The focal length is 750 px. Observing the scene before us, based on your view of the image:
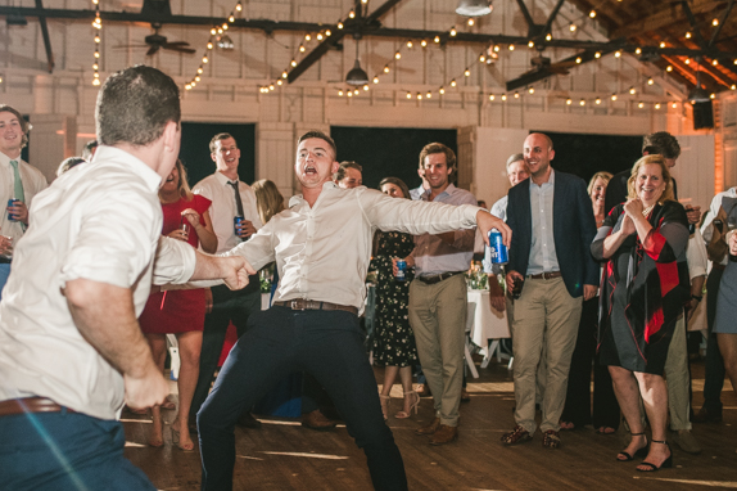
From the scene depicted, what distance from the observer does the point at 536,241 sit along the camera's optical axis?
165 inches

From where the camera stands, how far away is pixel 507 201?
4.34m

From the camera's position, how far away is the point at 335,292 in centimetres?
270

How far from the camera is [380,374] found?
6.53m

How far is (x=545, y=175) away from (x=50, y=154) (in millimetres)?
9373

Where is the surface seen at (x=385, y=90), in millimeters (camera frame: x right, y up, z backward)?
(305, 2775, -13350)

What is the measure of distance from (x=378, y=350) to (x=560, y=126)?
10.2 metres

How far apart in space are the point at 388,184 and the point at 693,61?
1057 cm

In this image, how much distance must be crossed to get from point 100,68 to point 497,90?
708 centimetres

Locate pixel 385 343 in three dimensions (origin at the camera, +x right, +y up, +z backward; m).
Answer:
(0.11, -0.64, -4.93)

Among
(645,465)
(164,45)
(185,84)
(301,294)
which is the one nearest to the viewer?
(301,294)

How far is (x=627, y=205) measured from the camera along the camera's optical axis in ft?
12.1

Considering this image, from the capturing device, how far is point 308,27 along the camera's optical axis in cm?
1160

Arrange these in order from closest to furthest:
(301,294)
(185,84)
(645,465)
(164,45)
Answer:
1. (301,294)
2. (645,465)
3. (164,45)
4. (185,84)

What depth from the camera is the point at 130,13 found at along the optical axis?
11.4 metres

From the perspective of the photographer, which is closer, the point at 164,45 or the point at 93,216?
the point at 93,216

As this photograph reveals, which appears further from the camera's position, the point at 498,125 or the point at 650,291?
the point at 498,125

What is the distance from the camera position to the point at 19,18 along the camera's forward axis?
11535mm

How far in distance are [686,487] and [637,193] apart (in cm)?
142

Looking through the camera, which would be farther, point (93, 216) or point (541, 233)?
point (541, 233)

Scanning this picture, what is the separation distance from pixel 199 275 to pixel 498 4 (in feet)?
42.4

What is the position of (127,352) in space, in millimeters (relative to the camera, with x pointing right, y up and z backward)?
(-432, -192, -1325)

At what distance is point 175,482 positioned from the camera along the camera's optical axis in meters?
3.43
